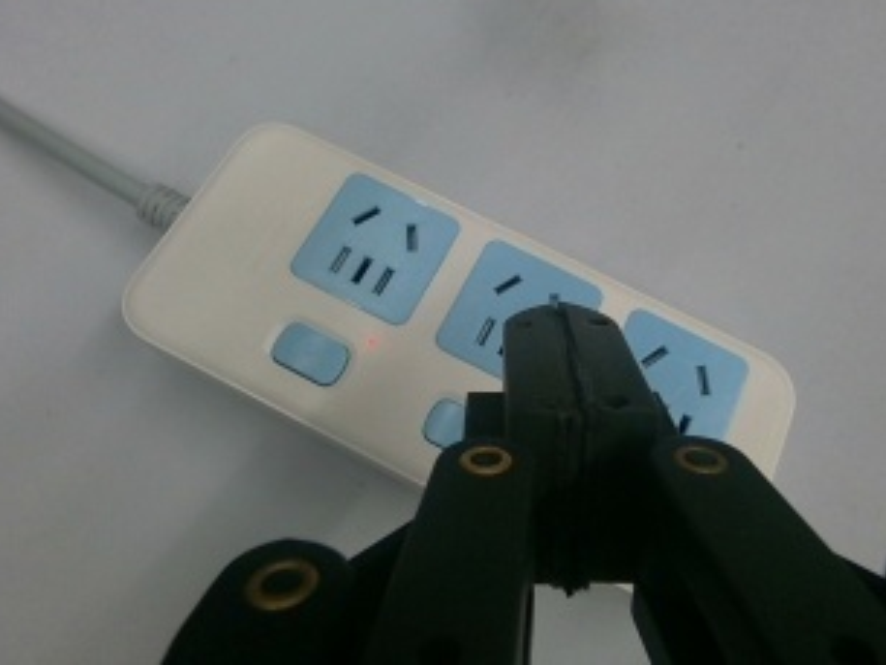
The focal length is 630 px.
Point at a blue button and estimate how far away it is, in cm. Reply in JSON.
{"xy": [306, 352], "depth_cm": 15.6}
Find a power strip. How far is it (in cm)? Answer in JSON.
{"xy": [326, 286], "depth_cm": 16.2}
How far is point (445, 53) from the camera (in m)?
0.22
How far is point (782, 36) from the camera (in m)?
0.24
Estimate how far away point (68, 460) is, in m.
0.17
